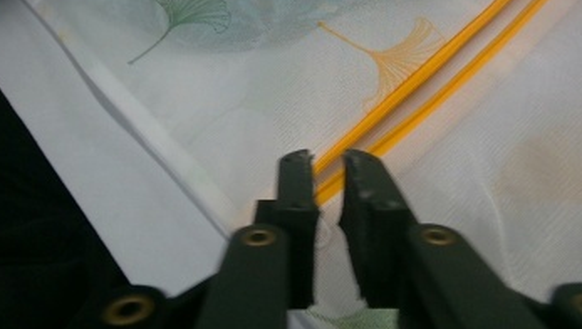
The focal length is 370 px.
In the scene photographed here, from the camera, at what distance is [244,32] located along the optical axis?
19.7 centimetres

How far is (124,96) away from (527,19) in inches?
7.77

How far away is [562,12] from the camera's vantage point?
0.156 m

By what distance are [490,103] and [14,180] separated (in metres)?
0.295

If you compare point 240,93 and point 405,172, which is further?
point 240,93

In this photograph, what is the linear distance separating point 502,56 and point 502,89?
1.8 cm

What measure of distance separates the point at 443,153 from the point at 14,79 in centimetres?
24.4

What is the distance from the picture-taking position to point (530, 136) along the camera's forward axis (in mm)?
131

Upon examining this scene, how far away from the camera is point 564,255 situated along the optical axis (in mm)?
109

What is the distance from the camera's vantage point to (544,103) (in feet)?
0.449

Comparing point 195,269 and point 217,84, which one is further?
point 217,84

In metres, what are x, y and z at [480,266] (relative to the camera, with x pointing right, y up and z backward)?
(0.034, -0.018, -0.063)

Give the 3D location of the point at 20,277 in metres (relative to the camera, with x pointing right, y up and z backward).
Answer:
(-0.155, -0.065, -0.214)

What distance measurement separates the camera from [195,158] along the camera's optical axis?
0.165 metres

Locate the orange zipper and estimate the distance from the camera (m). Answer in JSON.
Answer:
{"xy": [421, 69], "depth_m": 0.158}

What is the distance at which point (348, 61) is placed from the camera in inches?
6.73

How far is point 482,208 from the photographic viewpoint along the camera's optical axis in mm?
123

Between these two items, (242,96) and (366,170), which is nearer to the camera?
(366,170)
